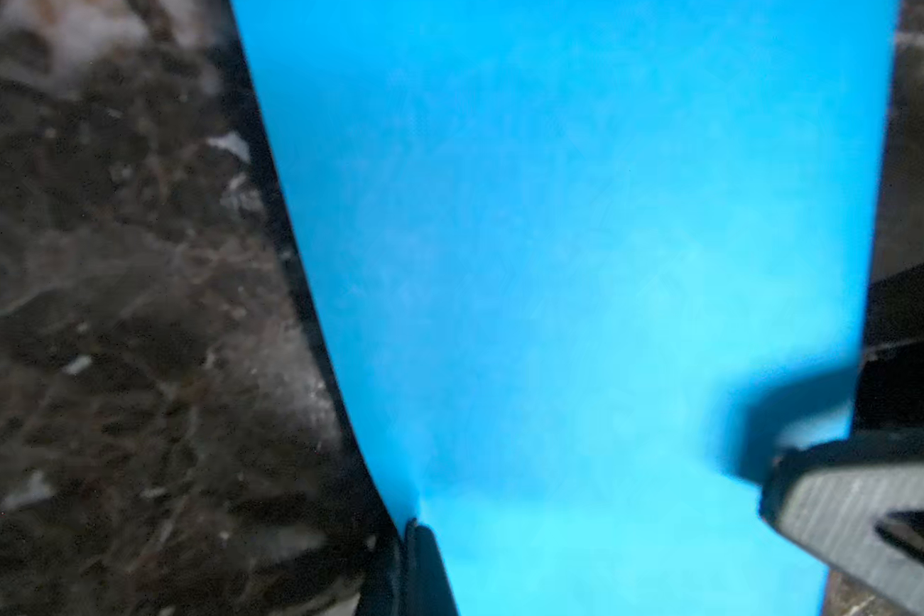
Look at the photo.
gripper to the blue paper at (572, 64): go left or go right?
[A] right
[B] left
[A]
Operator here: in the gripper camera, should I jog up or down to aim at the blue paper at (572, 64)?
[A] up
[B] down
[A]
How far past the fingertips, in the pointing direction, is the blue paper at (572, 64)?
[A] 3.9 cm
[B] 8.3 cm
[C] 1.9 cm
[D] 0.9 cm
[D]
